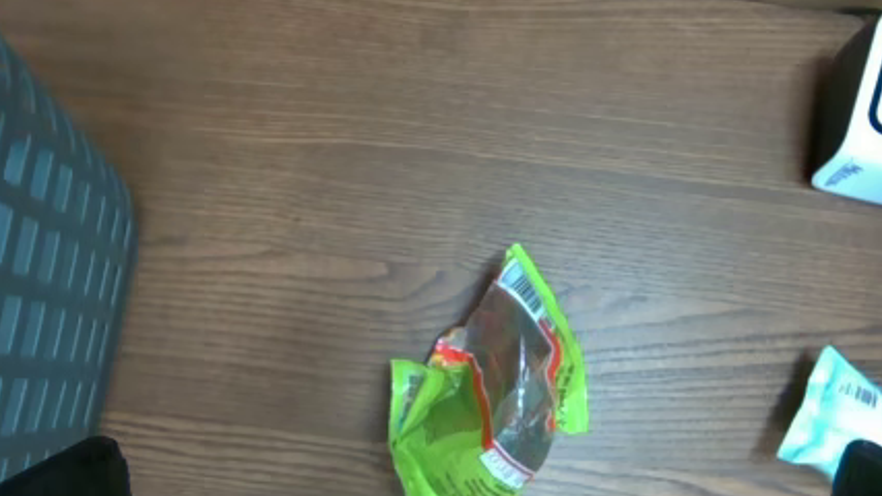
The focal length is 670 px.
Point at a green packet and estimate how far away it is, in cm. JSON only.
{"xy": [484, 401], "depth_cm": 40.8}
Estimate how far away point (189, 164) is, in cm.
49.4
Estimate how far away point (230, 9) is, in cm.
52.8
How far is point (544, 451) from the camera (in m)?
0.409
